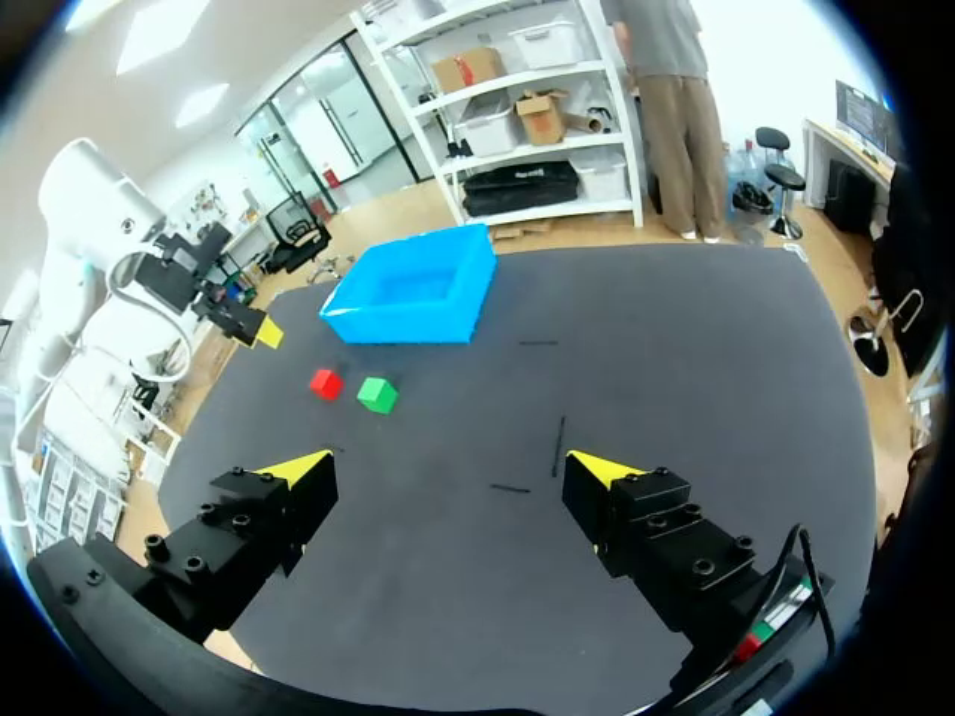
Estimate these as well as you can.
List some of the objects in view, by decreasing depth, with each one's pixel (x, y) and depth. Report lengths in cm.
black office chair: [302, 236], 233.2 cm
black bag: [511, 188], 169.7 cm
white metal shelf: [578, 206], 158.4 cm
clear plastic storage box: [602, 172], 137.9 cm
clear plastic storage box: [490, 124], 129.1 cm
white metal shelf: [573, 140], 125.5 cm
cardboard box: [543, 123], 120.6 cm
blue plastic bin: [424, 288], 50.0 cm
red cube: [326, 384], 40.3 cm
green cube: [376, 394], 34.7 cm

